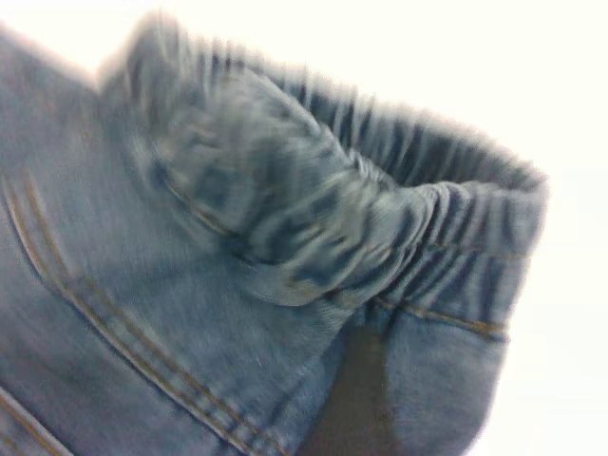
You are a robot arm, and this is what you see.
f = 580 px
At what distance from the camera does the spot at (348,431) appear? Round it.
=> It's about 9 centimetres away.
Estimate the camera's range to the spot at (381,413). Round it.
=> The spot at (381,413) sits about 9 centimetres away.
